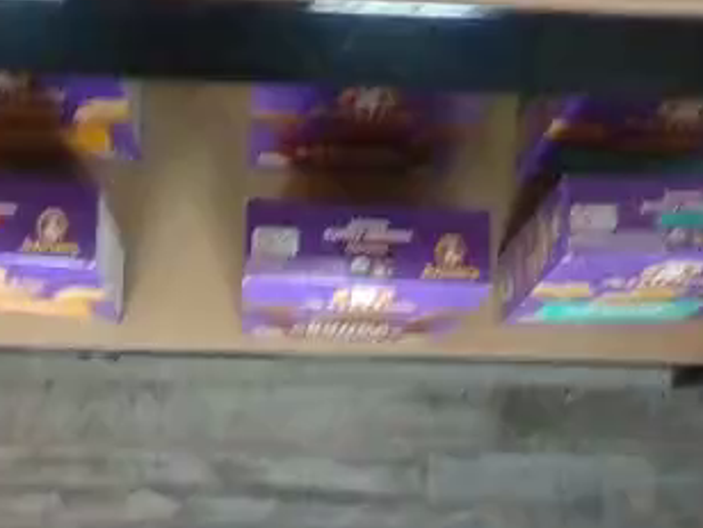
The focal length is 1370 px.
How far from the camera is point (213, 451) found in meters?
1.008

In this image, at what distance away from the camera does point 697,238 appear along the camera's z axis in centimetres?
78.0

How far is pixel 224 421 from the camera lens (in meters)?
1.013

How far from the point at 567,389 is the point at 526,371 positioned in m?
0.034

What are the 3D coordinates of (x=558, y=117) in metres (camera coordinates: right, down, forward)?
(0.126, -0.089, 0.850)

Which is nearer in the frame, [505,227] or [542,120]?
[542,120]

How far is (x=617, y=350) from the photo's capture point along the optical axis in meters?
0.981

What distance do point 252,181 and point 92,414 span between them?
211 mm

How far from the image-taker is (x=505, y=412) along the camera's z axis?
1.031m

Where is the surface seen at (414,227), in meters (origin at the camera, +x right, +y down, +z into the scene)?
(0.035, -0.020, 0.764)

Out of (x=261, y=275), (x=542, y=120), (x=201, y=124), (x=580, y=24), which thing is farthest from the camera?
(x=201, y=124)

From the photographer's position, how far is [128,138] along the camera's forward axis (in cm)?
91.1

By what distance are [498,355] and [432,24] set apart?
66.9 cm

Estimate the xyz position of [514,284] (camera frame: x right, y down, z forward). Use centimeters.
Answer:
(11.0, 1.4, 92.6)

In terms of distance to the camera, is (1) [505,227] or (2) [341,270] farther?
(1) [505,227]

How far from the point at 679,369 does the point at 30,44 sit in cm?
77.4

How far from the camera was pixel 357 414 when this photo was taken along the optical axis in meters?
1.022

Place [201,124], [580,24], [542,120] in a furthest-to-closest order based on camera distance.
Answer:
[201,124]
[542,120]
[580,24]

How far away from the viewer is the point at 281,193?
0.974 metres

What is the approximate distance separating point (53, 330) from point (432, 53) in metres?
0.641

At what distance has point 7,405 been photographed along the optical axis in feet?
3.287

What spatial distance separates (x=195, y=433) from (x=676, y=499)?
0.363m

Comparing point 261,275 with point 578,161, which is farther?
point 578,161
